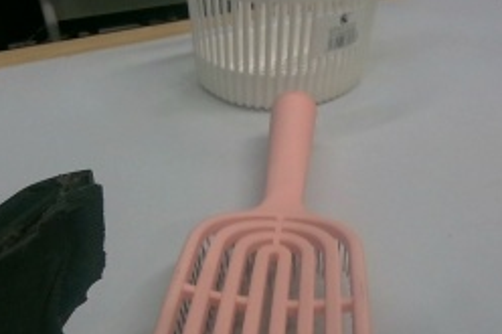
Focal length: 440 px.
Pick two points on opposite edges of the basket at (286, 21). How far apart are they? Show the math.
Actual size ≈ 13.8 cm
Opposite edges: (191, 19), (373, 19)
Apparent size = 373 - 191 = 182 px
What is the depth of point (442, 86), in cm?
39.2
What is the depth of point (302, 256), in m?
0.18
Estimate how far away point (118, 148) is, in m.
0.29
